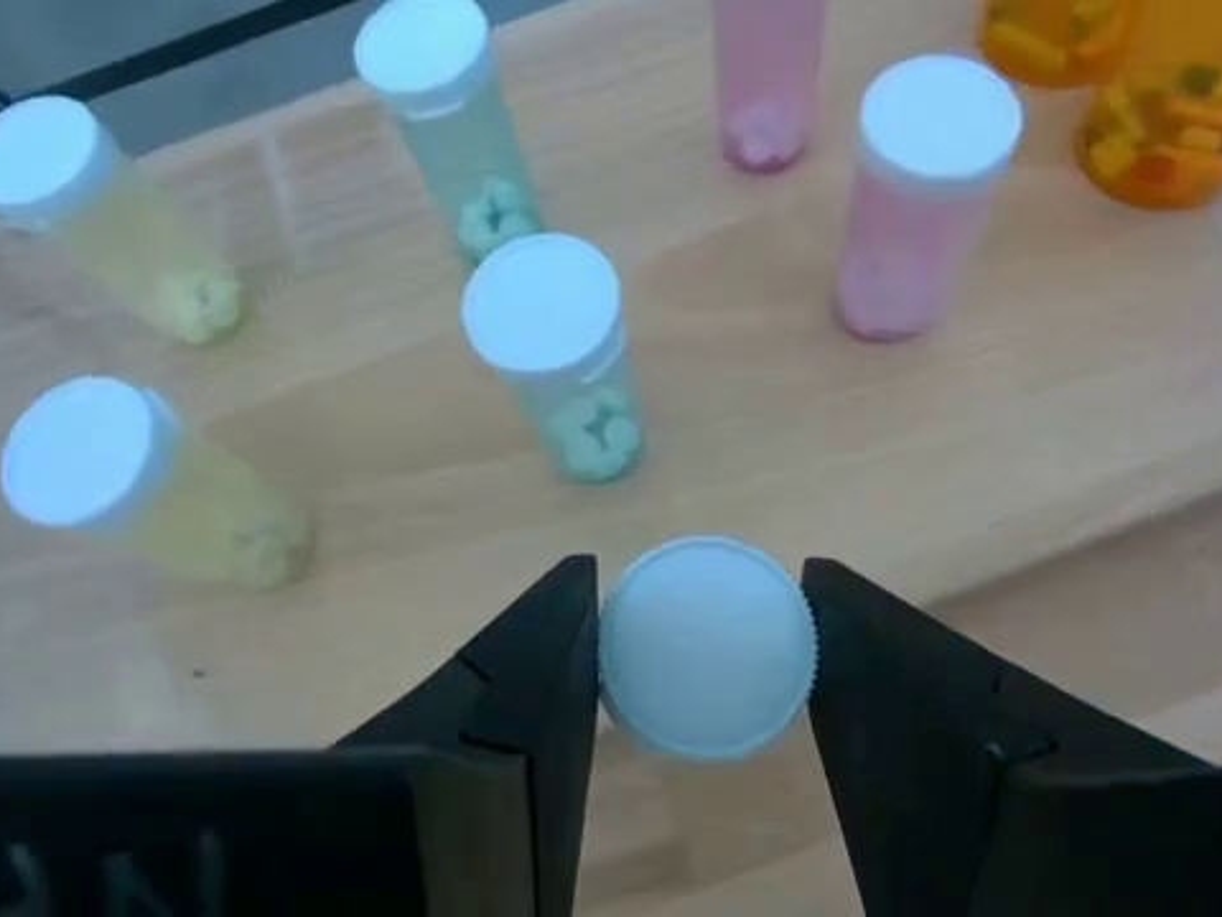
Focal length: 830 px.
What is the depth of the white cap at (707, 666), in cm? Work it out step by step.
Real span ~ 2.6 cm
Opposite edges: (707, 536), (707, 760)
Apparent span = 760 - 536 = 224 px
Depth = focal length * real span / apparent span = 830 * 2.6 / 224 = 9.6 cm
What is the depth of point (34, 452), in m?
0.134
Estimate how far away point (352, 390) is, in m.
0.205
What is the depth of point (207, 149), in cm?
23.9
